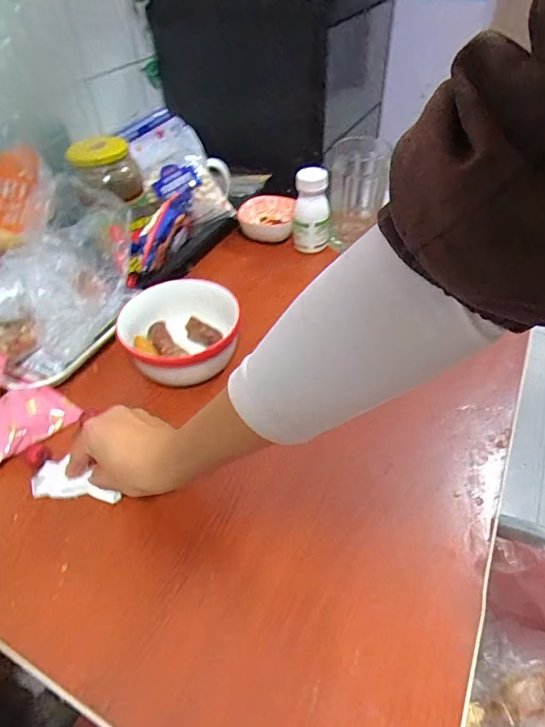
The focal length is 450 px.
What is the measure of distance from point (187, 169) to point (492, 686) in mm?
641

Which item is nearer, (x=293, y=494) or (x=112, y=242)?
(x=293, y=494)

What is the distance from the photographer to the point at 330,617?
1.074 ft

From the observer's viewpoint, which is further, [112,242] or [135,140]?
[135,140]

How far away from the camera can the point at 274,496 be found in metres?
0.391

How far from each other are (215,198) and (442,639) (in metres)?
0.569

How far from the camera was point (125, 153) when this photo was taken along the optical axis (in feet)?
1.759

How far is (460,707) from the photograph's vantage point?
0.916ft

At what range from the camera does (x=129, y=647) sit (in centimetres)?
31.0

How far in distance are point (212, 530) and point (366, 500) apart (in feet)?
0.434

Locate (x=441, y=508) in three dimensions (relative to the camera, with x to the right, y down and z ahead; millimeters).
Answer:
(141, 121, 376)

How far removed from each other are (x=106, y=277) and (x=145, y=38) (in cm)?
48.6

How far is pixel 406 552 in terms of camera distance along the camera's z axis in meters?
0.358

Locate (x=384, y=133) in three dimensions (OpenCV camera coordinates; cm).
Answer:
(24.2, -49.8, 97.9)

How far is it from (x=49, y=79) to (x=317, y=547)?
0.763 meters

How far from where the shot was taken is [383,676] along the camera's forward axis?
0.970 feet

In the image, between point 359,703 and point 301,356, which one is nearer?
point 301,356

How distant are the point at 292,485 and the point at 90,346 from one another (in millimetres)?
256

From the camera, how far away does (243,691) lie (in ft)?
0.959

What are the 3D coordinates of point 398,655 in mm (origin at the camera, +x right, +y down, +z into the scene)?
(85, 197, 304)

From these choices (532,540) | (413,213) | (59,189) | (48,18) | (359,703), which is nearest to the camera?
(413,213)

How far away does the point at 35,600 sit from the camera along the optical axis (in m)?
0.334

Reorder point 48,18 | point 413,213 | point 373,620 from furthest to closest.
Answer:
1. point 48,18
2. point 373,620
3. point 413,213
